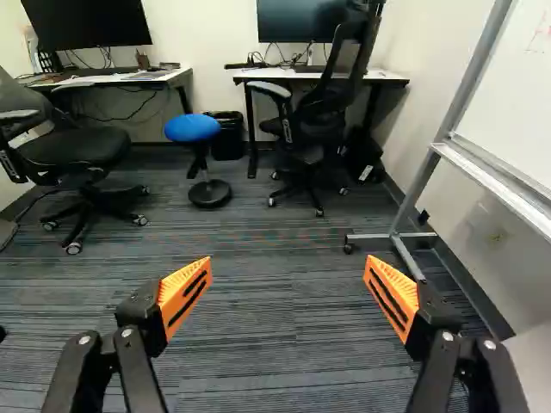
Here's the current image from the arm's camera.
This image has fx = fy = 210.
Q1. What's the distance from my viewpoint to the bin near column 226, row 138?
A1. About 197.7 cm from the camera.

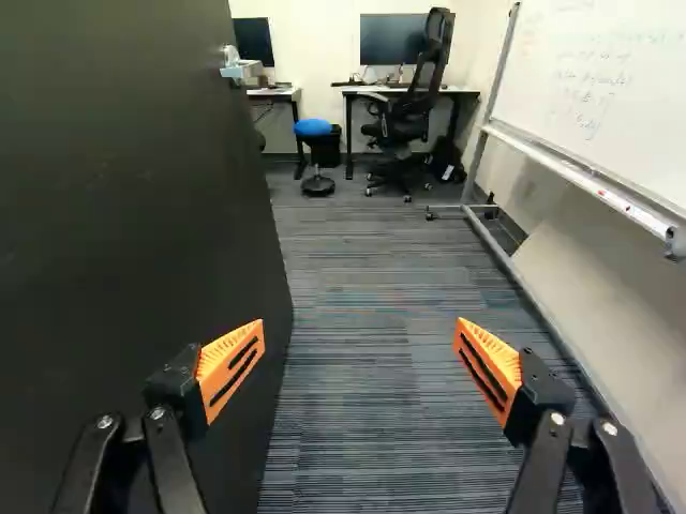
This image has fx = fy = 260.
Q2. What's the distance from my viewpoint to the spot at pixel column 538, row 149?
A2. About 116.1 cm from the camera.

